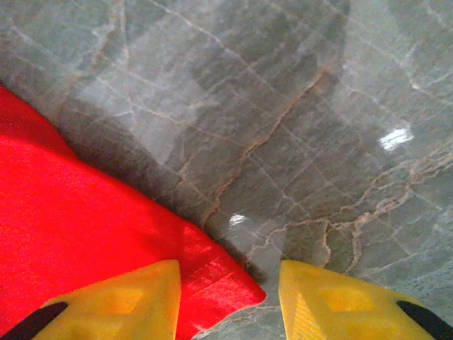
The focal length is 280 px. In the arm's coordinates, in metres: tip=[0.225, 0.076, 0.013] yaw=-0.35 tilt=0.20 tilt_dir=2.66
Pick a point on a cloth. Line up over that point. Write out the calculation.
Cloth: pixel (78, 229)
Spot straight below the gripper: (230, 271)
Offset right in the image ≈ -0.051 m
Offset up in the image ≈ 0.013 m
Image right, in the arm's axes = (cos(yaw), sin(yaw)) = (cos(-0.35), sin(-0.35)) = (0.939, -0.343)
Image up, in the arm's axes = (-sin(yaw), cos(yaw)) = (0.343, 0.939)
Move = offset right · image right + offset up · image up = -0.051 · (0.939, -0.343) + 0.013 · (0.343, 0.939) = (-0.043, 0.030) m
Target = tip + move = (0.225, 0.076) + (-0.043, 0.030) = (0.182, 0.106) m
Length of the move = √((-0.043)² + 0.030²) = 0.052 m
Lined up before the move (within 0.02 m)? 0.052 ≥ 0.02, so no
